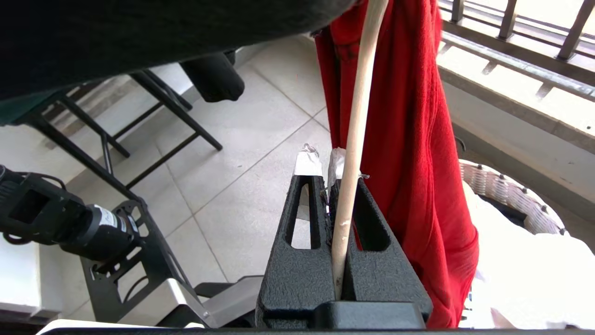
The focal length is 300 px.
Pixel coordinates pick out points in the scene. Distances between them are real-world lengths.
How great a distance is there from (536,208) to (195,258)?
101.1cm

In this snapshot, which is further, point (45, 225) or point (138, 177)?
point (138, 177)

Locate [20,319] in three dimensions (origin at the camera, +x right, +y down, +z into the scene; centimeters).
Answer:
(-98.6, 53.3, 105.4)

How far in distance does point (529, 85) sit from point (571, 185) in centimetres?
26.8

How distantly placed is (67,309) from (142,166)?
0.645 metres

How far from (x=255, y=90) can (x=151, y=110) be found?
0.511m

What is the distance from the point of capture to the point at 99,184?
1510mm

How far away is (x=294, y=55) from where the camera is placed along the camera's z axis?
147.7 cm

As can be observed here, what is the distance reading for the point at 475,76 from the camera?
74.1 cm

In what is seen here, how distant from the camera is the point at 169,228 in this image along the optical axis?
1212mm

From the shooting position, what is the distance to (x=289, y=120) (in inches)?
50.01

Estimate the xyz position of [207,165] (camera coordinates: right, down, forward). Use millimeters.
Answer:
(-404, -10, 1310)

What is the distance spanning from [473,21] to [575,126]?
1.136 ft

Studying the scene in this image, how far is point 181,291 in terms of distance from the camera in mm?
491

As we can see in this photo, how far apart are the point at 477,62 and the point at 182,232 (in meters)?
1.126

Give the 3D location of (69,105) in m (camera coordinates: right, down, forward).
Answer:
(-0.956, -0.258, 1.240)

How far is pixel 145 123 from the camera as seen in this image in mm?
1621

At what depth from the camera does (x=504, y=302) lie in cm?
42.5

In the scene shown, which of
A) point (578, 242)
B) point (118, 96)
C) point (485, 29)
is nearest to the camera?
point (578, 242)

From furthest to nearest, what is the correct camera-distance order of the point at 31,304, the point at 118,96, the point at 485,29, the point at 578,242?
the point at 118,96, the point at 31,304, the point at 485,29, the point at 578,242

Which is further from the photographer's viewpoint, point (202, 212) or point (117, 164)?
point (117, 164)

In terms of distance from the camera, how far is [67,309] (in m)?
1.162

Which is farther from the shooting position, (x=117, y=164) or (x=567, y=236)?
(x=117, y=164)
